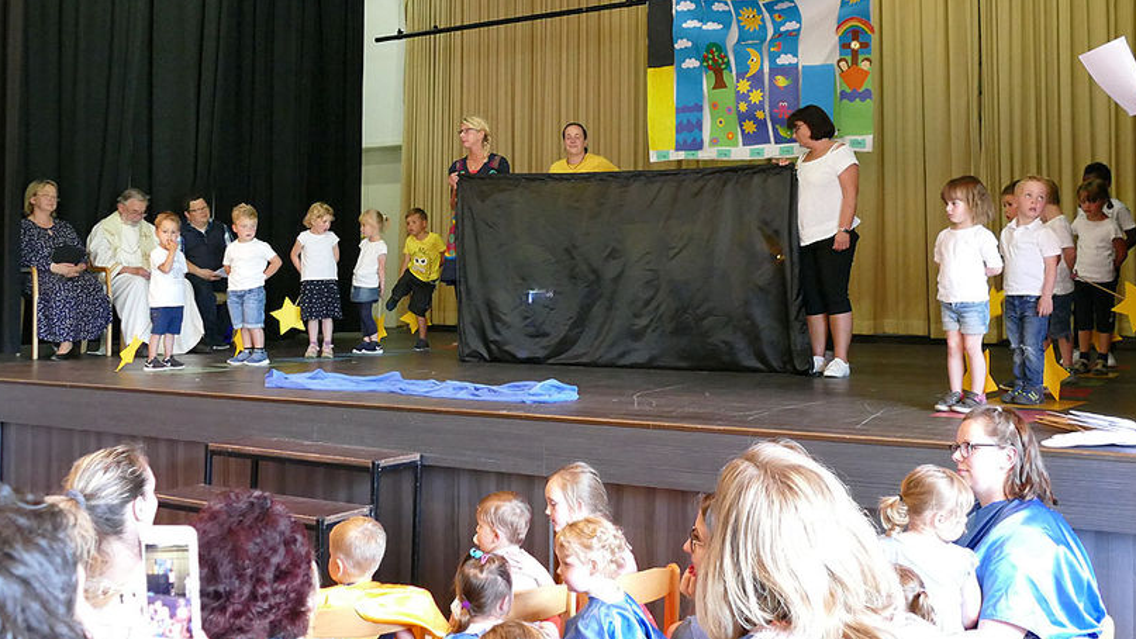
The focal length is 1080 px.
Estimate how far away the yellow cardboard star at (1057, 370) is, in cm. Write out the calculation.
Endpoints: (1051, 345), (1049, 395)
Real size ≈ 20.4 cm
Size in the image = √((1051 - 1049)² + (395 - 345)²) = 50 px
Distance = focal length × real size / size in the image = 1080 × 20.4 / 50 = 440.6 cm
